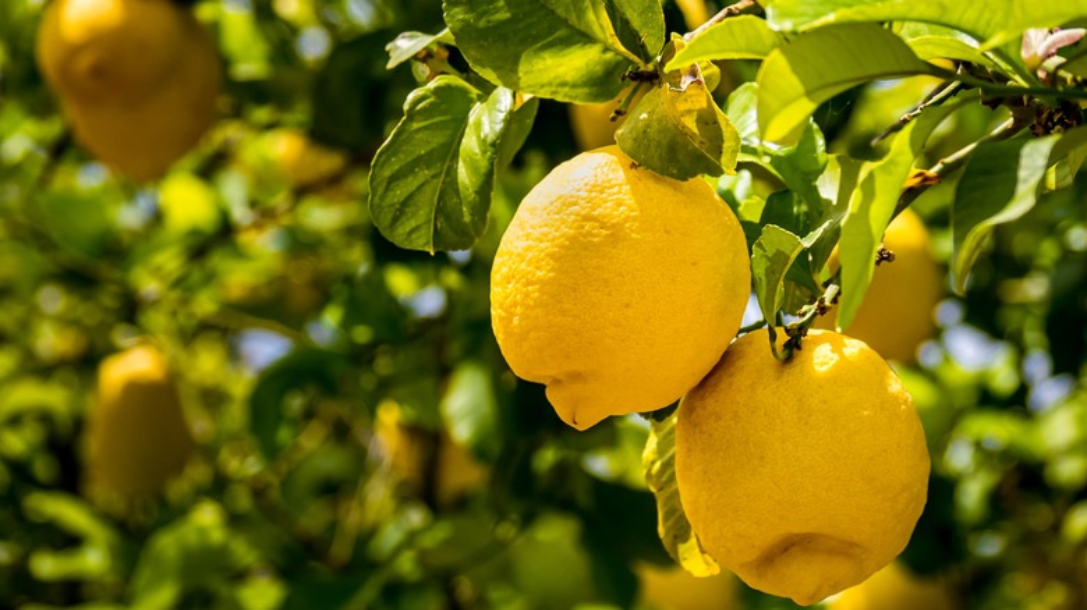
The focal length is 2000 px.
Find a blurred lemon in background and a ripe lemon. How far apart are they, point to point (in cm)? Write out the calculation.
Blurred lemon in background: at (135, 425), depth ≈ 132.6 cm
Ripe lemon: at (616, 286), depth ≈ 55.6 cm
Offset across the image ≈ 30.2 cm
Depth offset = 132.6 − 55.6 = 77.0 cm
Distance = √(offset across the image² + depth offset²) = √(30.2² + 77.0²) = 82.7 cm
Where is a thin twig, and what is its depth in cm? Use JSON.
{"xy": [955, 162], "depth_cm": 61.1}
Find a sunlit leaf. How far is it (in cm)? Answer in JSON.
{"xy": [880, 209], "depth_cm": 53.5}
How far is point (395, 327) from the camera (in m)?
1.097
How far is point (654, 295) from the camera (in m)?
0.557
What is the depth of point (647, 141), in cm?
56.6
